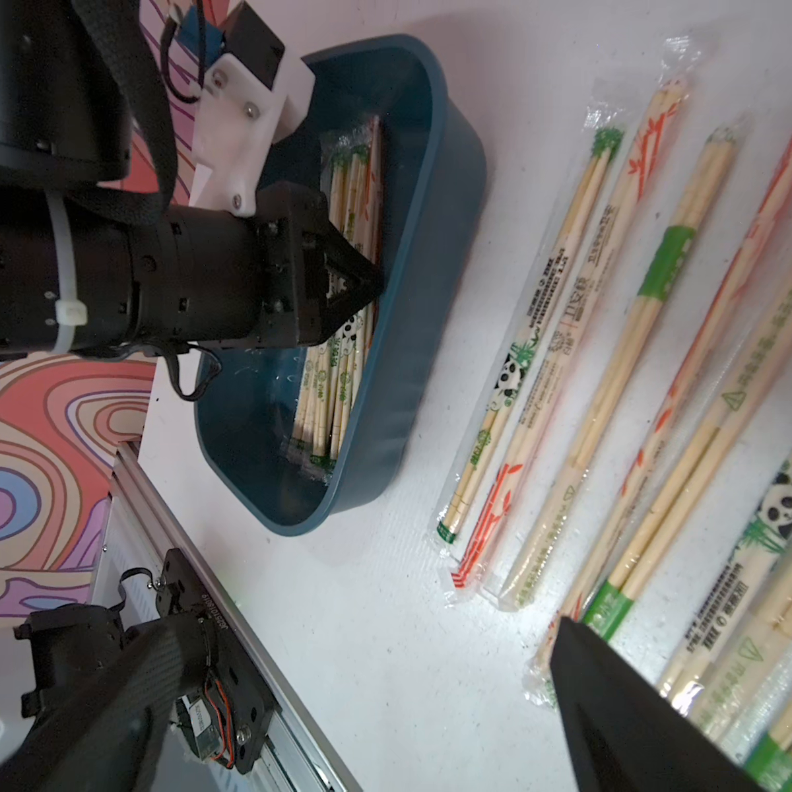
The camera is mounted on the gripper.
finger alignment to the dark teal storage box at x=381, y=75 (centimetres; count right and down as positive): [0.2, -12.5]
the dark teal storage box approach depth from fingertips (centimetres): 21.7
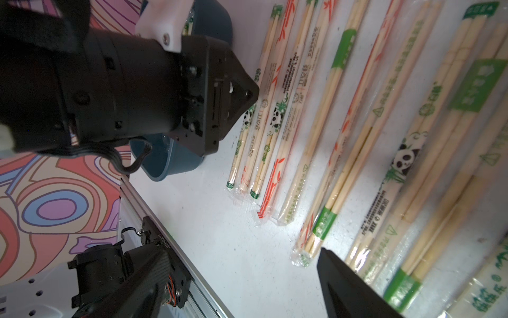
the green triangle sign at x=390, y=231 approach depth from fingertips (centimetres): 3.4
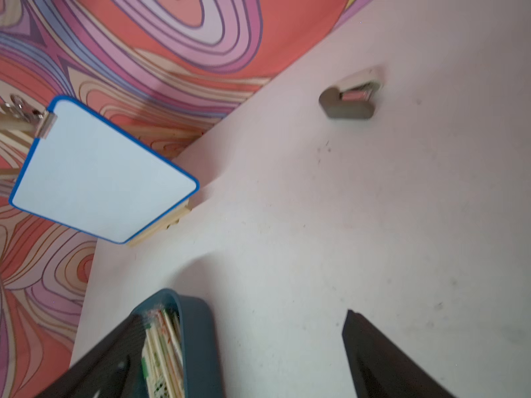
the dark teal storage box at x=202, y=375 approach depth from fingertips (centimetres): 9.3
